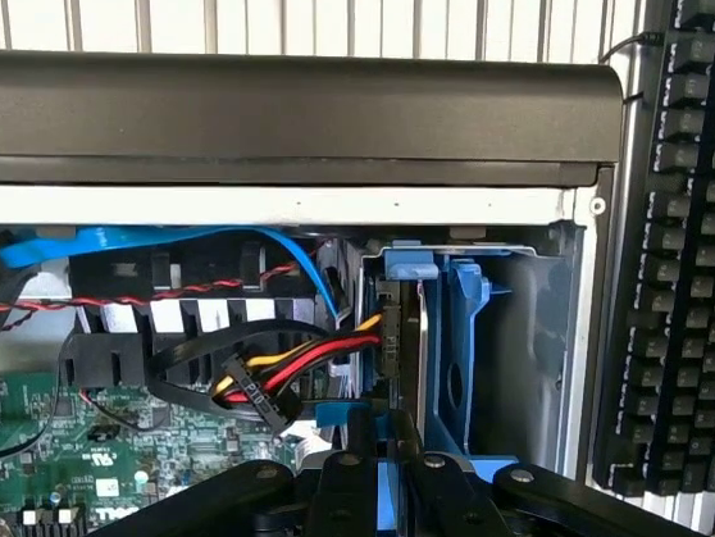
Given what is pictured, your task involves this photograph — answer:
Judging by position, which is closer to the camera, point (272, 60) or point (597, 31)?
point (272, 60)

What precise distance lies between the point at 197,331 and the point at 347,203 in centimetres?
11.6

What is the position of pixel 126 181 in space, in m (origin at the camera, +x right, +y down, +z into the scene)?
(-0.066, -0.025, 0.142)

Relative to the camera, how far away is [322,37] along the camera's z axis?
30.9 centimetres

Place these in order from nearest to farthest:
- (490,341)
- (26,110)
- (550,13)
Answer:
(26,110) < (490,341) < (550,13)

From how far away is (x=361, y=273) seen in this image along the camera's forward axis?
0.166 meters

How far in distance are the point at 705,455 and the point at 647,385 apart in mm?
74

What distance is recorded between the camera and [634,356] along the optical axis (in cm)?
32.3

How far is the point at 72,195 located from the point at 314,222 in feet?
0.227

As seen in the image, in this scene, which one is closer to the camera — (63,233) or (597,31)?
(63,233)

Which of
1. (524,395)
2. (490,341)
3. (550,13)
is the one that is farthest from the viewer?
(550,13)

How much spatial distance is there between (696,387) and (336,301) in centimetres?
25.8

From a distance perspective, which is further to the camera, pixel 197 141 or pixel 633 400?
pixel 633 400

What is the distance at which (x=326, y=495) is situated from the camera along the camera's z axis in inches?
3.46

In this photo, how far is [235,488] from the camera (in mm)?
94

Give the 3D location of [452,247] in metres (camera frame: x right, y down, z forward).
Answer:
(0.032, -0.007, 0.170)

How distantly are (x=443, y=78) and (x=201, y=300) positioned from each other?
133 mm

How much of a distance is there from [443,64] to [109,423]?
0.283 metres

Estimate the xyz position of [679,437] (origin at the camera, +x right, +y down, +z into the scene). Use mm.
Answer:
(208, 110, 326)

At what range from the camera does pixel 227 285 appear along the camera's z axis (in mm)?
207

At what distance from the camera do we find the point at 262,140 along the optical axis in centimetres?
14.2

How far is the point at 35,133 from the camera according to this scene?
136 millimetres

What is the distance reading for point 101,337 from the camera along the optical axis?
221 millimetres
